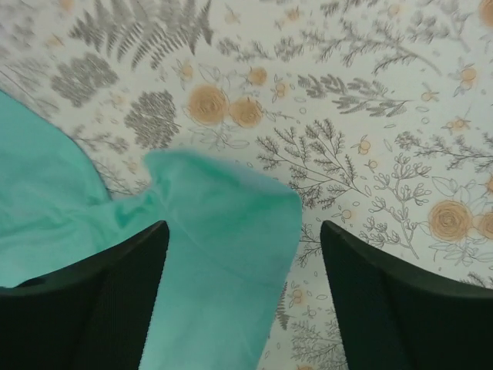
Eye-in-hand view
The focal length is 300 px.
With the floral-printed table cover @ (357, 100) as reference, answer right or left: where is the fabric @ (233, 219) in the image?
Left.

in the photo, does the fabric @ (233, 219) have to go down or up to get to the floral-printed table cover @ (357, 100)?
Up.

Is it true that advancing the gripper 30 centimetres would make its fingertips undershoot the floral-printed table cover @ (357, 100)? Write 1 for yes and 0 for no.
0

